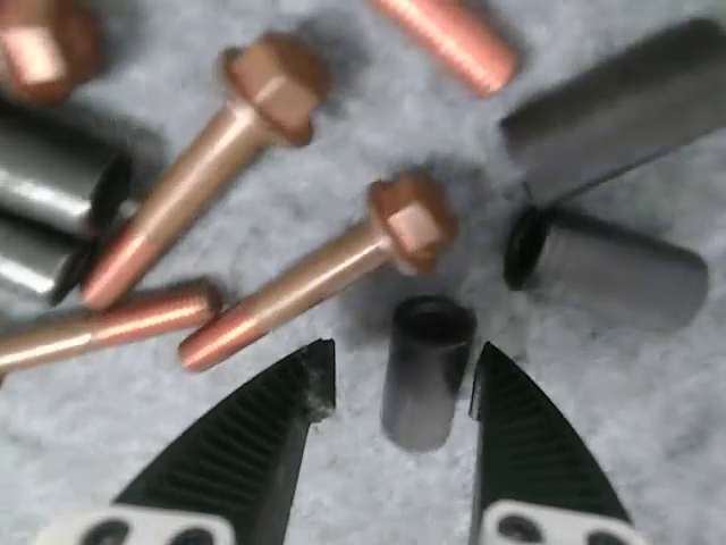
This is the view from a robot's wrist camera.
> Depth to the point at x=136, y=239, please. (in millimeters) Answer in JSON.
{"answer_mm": 106}
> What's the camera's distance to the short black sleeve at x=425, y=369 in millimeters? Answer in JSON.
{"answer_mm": 112}
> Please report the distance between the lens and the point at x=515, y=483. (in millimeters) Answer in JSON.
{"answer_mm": 84}
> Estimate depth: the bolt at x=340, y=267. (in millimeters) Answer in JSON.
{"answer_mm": 104}
